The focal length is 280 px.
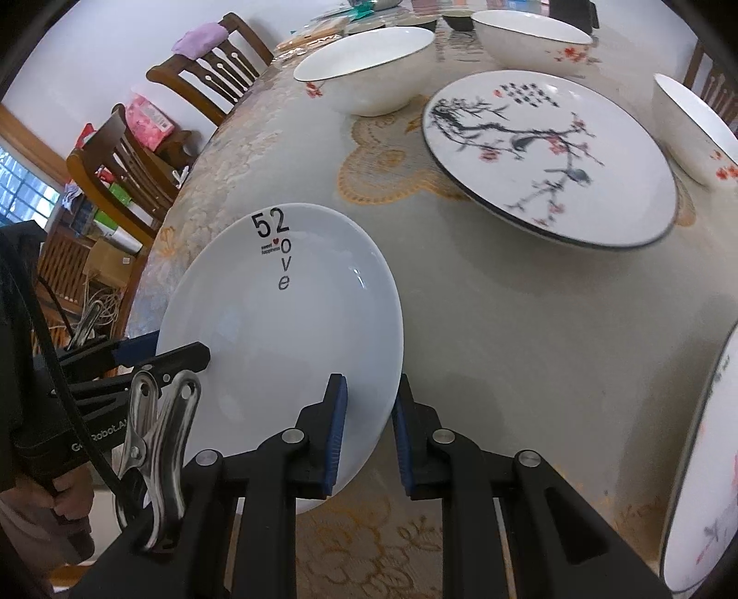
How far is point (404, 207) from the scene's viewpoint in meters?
0.169

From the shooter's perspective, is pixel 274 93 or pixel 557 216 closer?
pixel 557 216

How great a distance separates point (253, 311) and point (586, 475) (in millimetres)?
210

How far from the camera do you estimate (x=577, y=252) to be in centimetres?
12.6

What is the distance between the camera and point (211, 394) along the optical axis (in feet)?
0.518

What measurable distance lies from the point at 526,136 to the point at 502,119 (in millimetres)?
26

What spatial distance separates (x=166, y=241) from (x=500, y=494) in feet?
1.182

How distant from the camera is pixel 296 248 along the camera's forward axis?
0.162 m

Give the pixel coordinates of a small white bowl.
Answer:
(696, 124)

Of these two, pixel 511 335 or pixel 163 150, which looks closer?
pixel 511 335

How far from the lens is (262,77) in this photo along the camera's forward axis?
0.373 meters

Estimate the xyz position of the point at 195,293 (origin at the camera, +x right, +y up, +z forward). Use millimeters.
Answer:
(-123, 11, 172)

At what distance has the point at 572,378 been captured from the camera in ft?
0.359

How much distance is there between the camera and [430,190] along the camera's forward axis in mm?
167

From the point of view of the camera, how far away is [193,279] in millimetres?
171

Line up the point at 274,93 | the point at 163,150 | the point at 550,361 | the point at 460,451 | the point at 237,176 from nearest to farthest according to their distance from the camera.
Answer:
the point at 460,451 < the point at 550,361 < the point at 237,176 < the point at 274,93 < the point at 163,150

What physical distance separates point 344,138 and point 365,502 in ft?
0.865

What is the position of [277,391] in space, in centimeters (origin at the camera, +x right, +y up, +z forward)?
(-5.1, -4.5, 14.6)

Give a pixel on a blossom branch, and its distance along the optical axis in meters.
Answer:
(554, 146), 0.140 meters
